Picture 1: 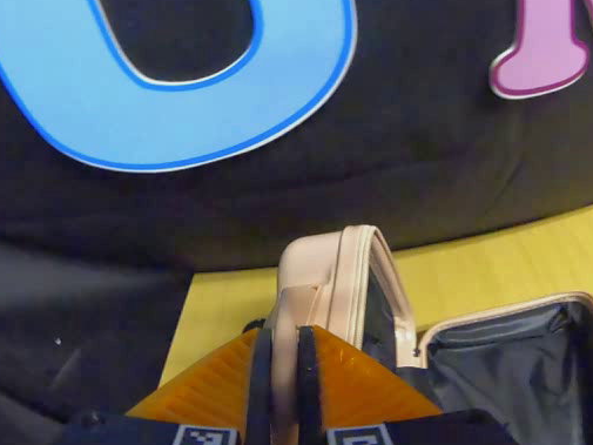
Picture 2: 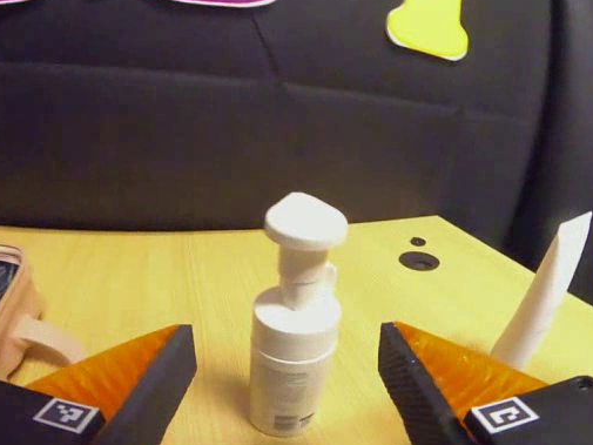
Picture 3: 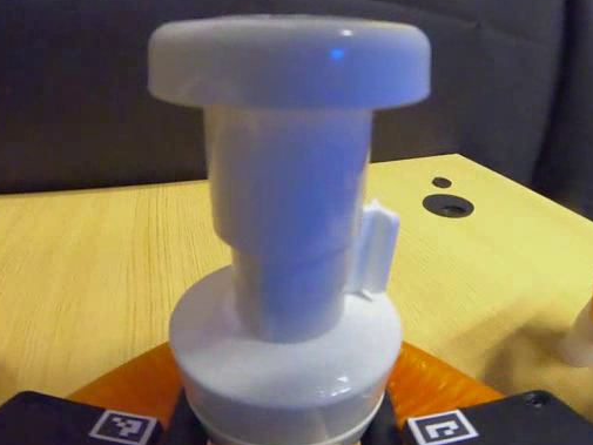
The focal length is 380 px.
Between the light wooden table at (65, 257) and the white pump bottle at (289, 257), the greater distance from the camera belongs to the light wooden table.
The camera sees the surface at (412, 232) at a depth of 33.6cm.
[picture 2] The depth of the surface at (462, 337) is 35.1cm.
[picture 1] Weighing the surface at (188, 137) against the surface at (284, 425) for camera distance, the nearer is the surface at (284, 425).
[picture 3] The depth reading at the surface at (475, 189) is 42.1cm.
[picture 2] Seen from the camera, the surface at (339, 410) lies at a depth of 26.0cm.
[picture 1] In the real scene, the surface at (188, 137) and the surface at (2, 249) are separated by 36.9cm, point to point.
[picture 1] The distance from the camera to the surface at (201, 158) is 31.6cm.
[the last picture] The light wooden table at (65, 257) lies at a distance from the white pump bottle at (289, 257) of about 27.3cm.
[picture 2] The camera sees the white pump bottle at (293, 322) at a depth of 17.3cm.
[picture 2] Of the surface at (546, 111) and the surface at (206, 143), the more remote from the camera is the surface at (546, 111).
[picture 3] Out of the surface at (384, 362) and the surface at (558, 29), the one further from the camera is the surface at (558, 29).
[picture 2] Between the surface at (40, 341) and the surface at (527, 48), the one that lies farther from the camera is the surface at (527, 48).
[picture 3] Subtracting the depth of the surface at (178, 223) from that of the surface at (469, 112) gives 11.9cm.
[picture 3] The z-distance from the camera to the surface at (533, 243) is 32.1cm.
